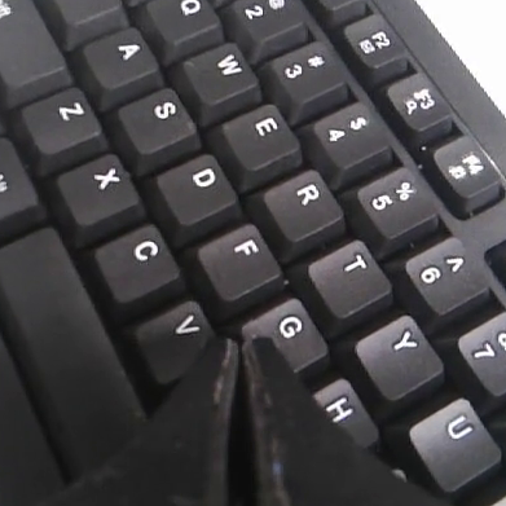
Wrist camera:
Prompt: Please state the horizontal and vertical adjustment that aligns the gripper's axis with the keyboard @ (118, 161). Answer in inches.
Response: Left 1.0 inches, then up 1.6 inches.

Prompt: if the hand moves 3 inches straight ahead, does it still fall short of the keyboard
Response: Nope.

